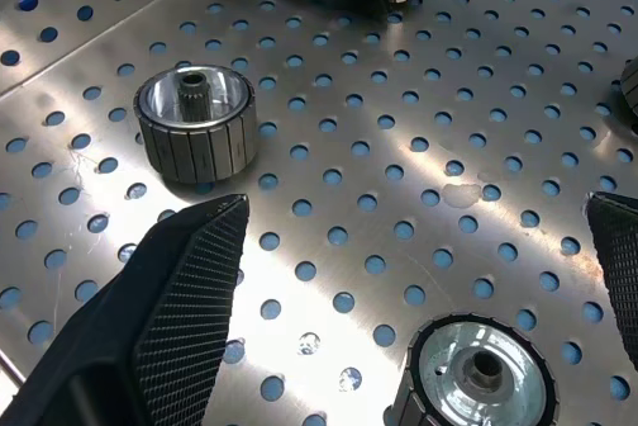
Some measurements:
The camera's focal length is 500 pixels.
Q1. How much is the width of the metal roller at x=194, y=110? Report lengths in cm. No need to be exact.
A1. 4 centimeters

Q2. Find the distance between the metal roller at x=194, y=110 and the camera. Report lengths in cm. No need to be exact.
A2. 17 centimeters

